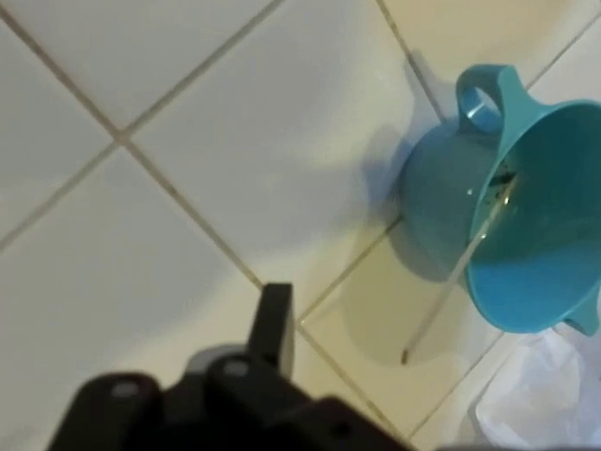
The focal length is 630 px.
Tell me: the spot at pixel x=471, y=216 or the spot at pixel x=576, y=38, which is nearer the camera? Answer in a sentence. -> The spot at pixel x=471, y=216 is the nearer one.
Work out how far the spot at pixel x=288, y=365 is from the spot at pixel x=365, y=379. Answer in a sentence. -> They're about 18.0cm apart.
Along the viewing direction, how far away is the spot at pixel x=288, y=365? Tell me briefly. -> Looks like 13.8cm.
Please tell me the depth of the spot at pixel x=400, y=155 as seen from the camera. Tell me briefly. -> Depth: 27.8cm.
What's the distance to the spot at pixel x=333, y=99 from the camera position? Tell me briefly. -> Roughly 25.4cm from the viewpoint.
What distance separates the tiles at x=294, y=116 from the camera? Tell me briefly. -> Estimated at 24.8cm.
The spot at pixel x=471, y=216 is how far from the tiles at x=294, y=116? Tell me briefly. -> Estimated: 7.8cm.
Give me the depth of the spot at pixel x=365, y=379. Tell me briefly. -> Estimated at 30.8cm.
